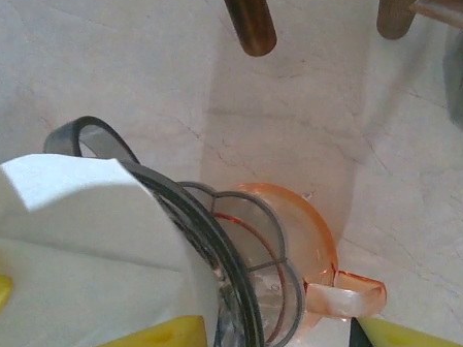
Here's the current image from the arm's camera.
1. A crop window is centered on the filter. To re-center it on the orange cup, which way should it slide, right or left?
Right
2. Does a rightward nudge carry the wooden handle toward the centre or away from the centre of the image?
Away from the centre
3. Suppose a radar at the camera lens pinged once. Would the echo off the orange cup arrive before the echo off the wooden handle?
No
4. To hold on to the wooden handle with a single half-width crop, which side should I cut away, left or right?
Left
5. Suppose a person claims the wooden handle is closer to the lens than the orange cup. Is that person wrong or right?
Right
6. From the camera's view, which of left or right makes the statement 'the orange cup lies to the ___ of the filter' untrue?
Left
